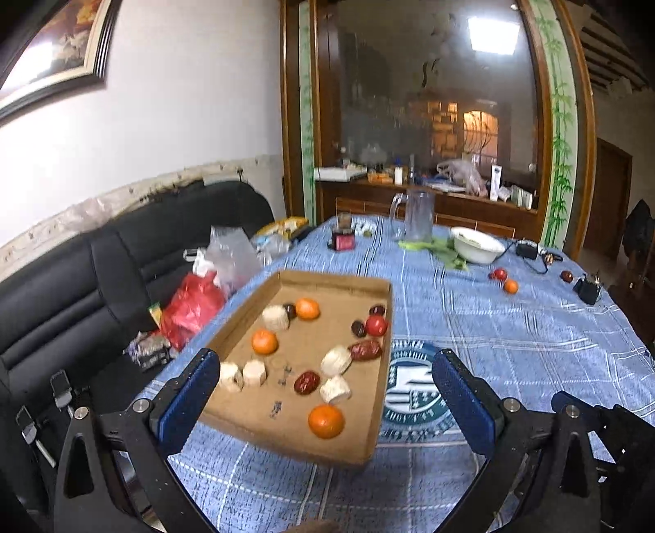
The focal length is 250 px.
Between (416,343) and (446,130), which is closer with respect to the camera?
(416,343)

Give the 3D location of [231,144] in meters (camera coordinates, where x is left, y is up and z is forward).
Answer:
(0.596, 0.825, 1.346)

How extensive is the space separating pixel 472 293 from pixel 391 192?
85.8 cm

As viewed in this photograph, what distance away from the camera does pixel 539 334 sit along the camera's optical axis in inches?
11.87

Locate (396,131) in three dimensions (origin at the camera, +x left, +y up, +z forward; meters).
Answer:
(-0.386, 0.793, 1.180)

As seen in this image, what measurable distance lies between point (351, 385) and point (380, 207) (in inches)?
43.56

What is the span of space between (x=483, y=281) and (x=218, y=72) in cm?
172.2

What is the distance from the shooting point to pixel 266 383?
0.264m

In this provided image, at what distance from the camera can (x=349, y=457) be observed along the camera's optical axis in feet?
0.607

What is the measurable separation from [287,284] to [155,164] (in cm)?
112.4

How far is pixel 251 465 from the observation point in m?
0.173

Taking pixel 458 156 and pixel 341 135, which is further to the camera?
pixel 341 135

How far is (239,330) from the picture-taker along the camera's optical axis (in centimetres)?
33.2

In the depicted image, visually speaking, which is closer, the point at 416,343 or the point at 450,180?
the point at 416,343

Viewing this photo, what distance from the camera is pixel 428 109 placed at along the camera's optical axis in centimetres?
101.8

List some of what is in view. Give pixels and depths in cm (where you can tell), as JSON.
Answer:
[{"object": "shallow cardboard tray", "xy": [368, 396], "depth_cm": 25.0}, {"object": "black sofa", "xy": [82, 287]}, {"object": "red tomato", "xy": [376, 326], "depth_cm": 32.9}]

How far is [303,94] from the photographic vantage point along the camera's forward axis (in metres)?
1.319

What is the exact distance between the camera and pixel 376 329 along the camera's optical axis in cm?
32.8
